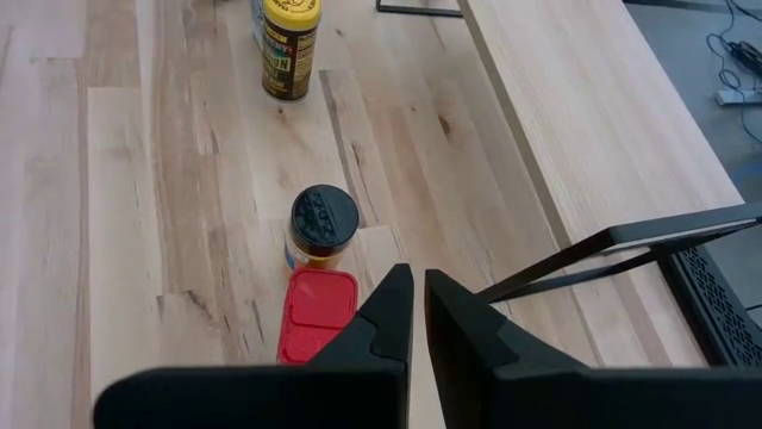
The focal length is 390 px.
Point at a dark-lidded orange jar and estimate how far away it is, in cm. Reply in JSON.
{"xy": [324, 222], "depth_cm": 25.1}
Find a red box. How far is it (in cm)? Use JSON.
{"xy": [322, 296], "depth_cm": 26.1}
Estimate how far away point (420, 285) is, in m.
0.367
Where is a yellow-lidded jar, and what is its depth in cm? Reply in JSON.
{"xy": [279, 82], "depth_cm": 38.9}
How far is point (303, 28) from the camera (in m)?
0.328
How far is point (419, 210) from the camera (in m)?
0.406
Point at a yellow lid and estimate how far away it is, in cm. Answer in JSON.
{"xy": [292, 17], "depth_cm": 31.9}
